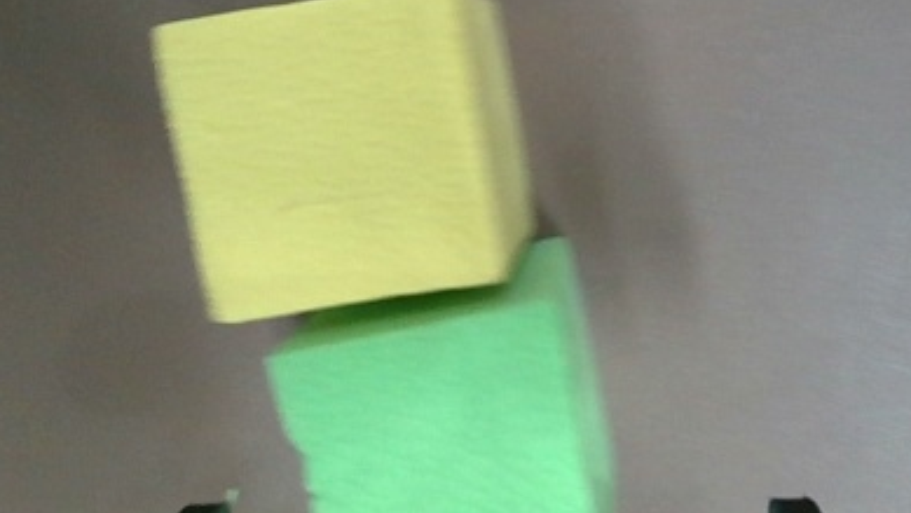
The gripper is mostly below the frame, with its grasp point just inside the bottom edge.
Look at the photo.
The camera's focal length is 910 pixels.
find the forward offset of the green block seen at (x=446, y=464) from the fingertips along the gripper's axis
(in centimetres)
1.5 cm
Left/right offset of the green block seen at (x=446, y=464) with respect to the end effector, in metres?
Left by 0.012 m
